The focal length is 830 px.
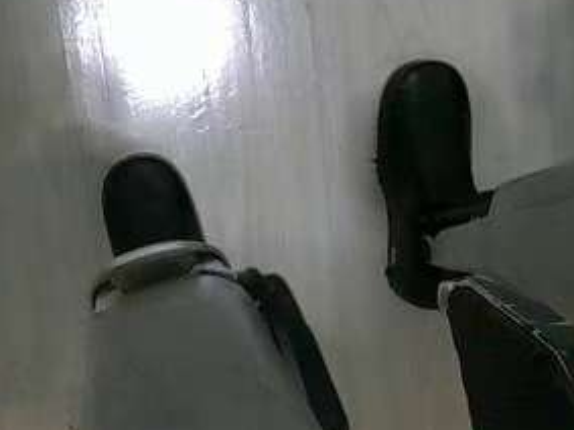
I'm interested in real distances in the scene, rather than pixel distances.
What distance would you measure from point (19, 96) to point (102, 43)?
0.239ft

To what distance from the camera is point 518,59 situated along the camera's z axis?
2.185 ft

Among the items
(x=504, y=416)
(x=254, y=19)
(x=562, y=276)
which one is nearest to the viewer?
(x=504, y=416)

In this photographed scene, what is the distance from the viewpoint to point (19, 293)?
2.022 ft

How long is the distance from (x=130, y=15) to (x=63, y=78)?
0.068m

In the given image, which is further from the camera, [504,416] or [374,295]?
[374,295]

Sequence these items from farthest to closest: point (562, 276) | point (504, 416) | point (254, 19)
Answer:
1. point (254, 19)
2. point (562, 276)
3. point (504, 416)

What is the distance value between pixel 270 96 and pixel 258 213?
0.300ft

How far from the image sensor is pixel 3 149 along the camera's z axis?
58.9 cm

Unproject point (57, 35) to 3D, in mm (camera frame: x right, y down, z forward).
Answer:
(-167, -131, 580)

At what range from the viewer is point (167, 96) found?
60.9 cm

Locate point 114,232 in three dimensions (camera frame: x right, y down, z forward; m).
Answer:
(-0.128, 0.013, 0.606)

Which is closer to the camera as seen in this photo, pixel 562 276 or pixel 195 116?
pixel 562 276

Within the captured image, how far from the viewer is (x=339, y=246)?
0.667 meters

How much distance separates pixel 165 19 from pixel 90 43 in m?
0.058

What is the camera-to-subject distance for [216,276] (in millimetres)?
364

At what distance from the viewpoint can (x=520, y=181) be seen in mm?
516

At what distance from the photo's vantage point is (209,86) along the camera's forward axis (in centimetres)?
61.5

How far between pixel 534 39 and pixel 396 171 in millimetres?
156

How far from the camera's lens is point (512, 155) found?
68.2 cm

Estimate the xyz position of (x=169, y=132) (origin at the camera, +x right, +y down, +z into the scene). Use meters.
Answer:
(-0.089, -0.062, 0.616)

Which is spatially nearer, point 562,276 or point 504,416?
point 504,416

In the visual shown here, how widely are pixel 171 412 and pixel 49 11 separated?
17.79 inches
